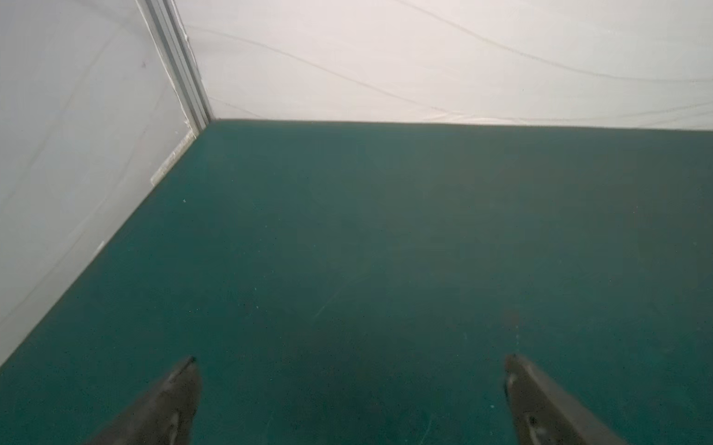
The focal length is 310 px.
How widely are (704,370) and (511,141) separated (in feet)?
0.95

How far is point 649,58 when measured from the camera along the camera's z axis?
38.2 cm

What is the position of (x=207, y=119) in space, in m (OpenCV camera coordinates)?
(-0.260, -0.168, 0.525)

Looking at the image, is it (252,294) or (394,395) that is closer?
(394,395)

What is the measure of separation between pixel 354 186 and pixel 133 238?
0.26m

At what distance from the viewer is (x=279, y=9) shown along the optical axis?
403mm

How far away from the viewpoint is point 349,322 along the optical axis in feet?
0.88

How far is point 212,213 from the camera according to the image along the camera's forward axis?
0.36m

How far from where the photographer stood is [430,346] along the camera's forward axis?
251 mm

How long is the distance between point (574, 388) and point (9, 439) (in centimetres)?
39.4

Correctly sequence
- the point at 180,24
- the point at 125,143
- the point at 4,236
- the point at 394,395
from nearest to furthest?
the point at 394,395 < the point at 4,236 < the point at 125,143 < the point at 180,24

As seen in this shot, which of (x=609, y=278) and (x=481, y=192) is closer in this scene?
(x=609, y=278)

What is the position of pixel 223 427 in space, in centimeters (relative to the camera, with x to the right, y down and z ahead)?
(-9.1, 13.0, 22.2)

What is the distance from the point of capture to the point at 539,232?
321 mm

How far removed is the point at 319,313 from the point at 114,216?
308 millimetres

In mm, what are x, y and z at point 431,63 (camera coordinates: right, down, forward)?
(105, -209, 423)

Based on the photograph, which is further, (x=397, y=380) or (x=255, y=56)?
(x=255, y=56)

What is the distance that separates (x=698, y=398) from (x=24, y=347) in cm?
51.2

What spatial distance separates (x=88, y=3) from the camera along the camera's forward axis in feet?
1.07

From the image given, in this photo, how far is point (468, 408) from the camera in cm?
22.3

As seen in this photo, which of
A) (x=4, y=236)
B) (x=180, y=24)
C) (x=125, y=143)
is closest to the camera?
(x=4, y=236)

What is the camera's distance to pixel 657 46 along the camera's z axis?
1.223 feet

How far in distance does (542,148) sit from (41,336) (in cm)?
57.4
